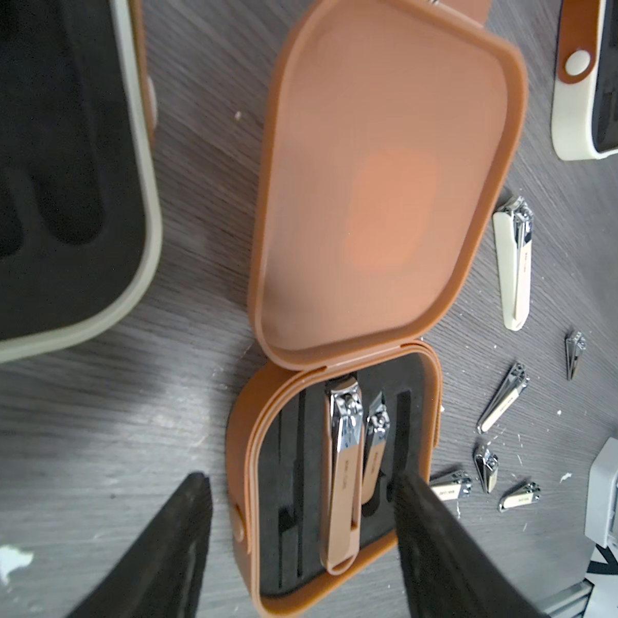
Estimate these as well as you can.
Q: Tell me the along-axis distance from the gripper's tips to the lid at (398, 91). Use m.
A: 0.053m or so.
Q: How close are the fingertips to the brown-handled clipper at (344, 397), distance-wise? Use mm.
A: Looks like 50mm.
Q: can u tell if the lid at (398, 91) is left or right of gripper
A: Right, as far as I can tell.
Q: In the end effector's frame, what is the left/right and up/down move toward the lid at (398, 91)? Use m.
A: The gripper should go 0.031m to the right and 0.093m up.
